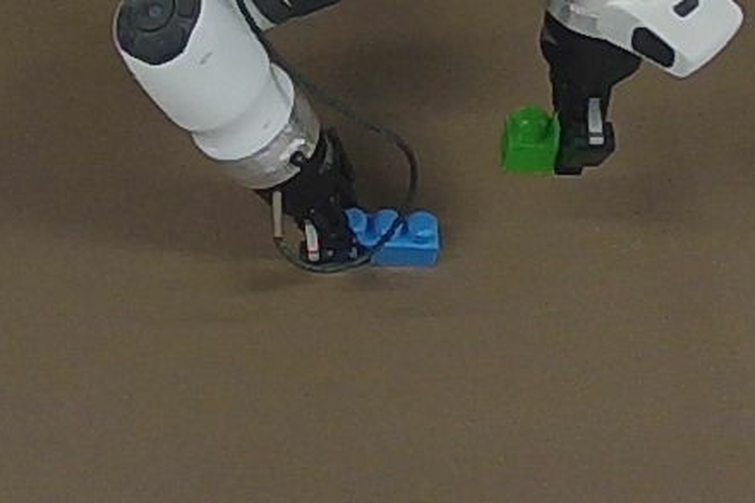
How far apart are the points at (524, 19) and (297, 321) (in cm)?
43.4
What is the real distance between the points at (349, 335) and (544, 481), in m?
0.202
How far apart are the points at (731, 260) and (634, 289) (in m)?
0.098
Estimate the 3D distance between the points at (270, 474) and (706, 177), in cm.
50.8
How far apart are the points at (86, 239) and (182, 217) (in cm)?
9.1
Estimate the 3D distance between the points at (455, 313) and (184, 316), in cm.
24.3
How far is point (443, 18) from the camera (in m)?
1.145
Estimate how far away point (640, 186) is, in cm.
102.6
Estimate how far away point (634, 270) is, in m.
0.975
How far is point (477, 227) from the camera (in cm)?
99.6
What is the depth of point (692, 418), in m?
0.895
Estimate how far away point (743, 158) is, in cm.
104.2
